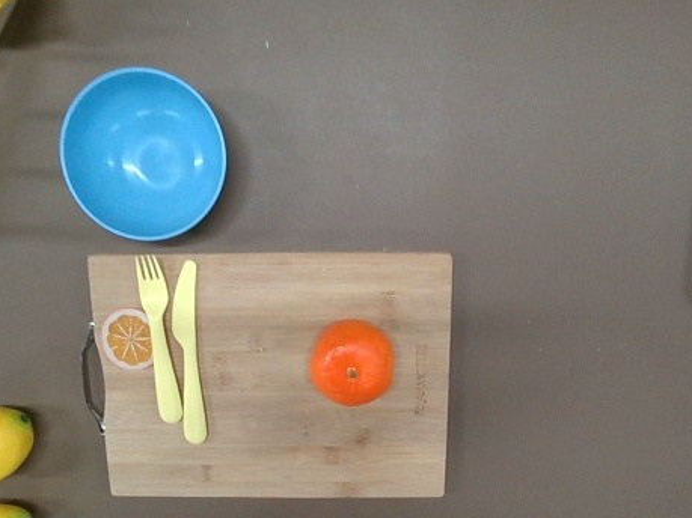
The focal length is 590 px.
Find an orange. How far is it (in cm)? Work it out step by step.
Pixel: (353, 359)
Edges: (352, 319), (352, 405)
Apparent span = 405 - 319 = 86 px
Actual span ≈ 7.4 cm
Depth = focal length × actual span / apparent span = 590 × 7.4 / 86 = 50.8 cm
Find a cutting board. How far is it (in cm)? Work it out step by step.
Pixel: (282, 441)
Edges: (103, 374), (448, 374)
Apparent span = 448 - 103 = 345 px
Actual span ≈ 32.5 cm
Depth = focal length × actual span / apparent span = 590 × 32.5 / 345 = 55.6 cm
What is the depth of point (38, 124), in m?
0.515
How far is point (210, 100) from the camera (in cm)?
51.0
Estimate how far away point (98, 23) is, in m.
0.498
